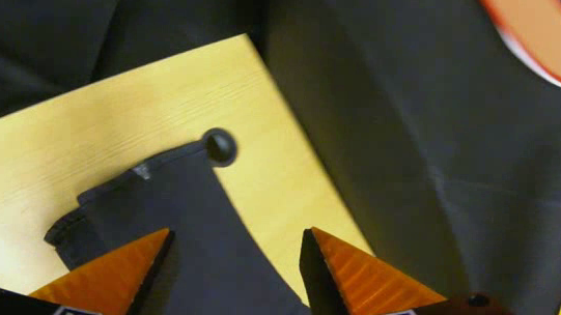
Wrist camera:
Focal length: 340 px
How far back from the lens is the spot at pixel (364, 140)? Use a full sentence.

The camera is separated from the spot at pixel (364, 140) by 45.5cm.

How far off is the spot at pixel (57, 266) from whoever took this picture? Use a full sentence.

The camera is separated from the spot at pixel (57, 266) by 29.0cm.

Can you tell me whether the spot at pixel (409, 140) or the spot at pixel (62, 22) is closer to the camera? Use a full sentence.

Out of the spot at pixel (409, 140) and the spot at pixel (62, 22), closest to the camera is the spot at pixel (409, 140).

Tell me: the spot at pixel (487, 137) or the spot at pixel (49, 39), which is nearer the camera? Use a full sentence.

Weighing the spot at pixel (487, 137) against the spot at pixel (49, 39) for camera distance, the nearer is the spot at pixel (487, 137).

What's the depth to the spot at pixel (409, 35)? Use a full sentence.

The spot at pixel (409, 35) appears at a camera distance of 32.7cm.

